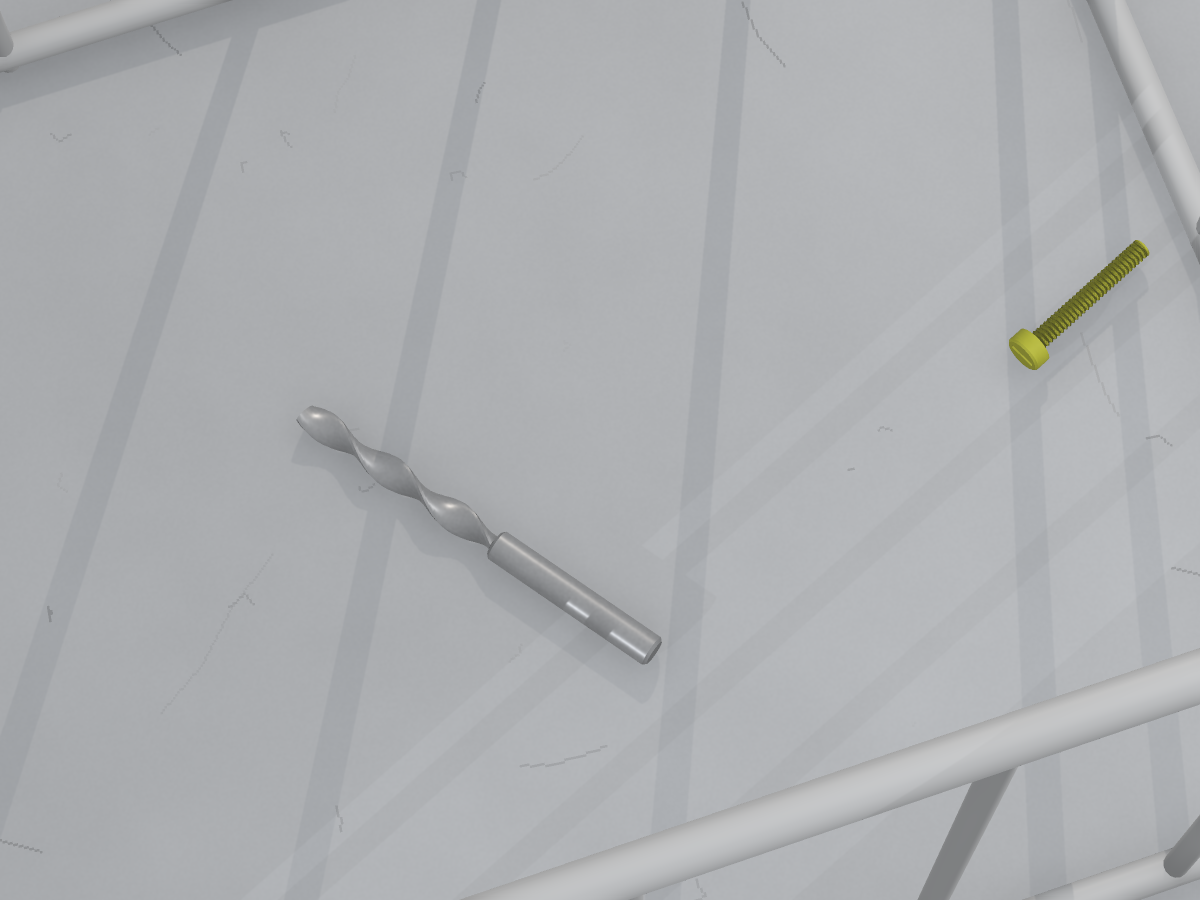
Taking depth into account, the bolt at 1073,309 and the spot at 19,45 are 20.5 centimetres apart.
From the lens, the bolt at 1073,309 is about 60.6 centimetres away.
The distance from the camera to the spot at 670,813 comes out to 58.3 centimetres.
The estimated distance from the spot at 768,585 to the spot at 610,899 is 20.2 centimetres.
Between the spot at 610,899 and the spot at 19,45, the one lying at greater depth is the spot at 19,45.
